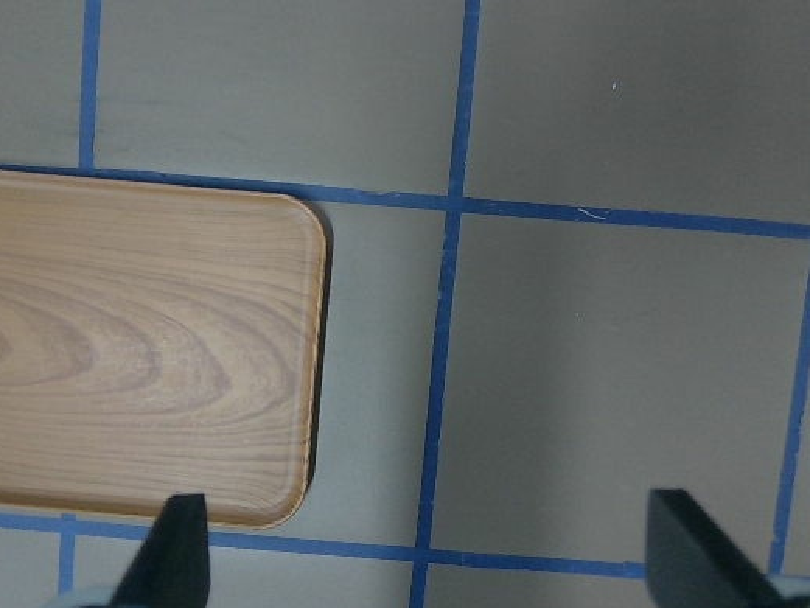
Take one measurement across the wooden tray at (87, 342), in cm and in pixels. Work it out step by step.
Actual size ≈ 22.5 cm
Edges: (70, 510), (100, 181)
Apparent size = √((100 - 70)² + (510 - 181)²) = 330 px
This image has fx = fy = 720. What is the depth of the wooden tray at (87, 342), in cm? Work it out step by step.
Depth = focal length · actual size / apparent size = 720 · 22.5 / 330 = 49.1 cm
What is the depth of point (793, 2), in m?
0.465
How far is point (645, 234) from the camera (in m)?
0.477
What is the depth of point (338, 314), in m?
0.483
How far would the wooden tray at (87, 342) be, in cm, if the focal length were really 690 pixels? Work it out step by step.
Depth = focal length · actual size / apparent size = 690 · 22.5 / 330 = 47.0 cm
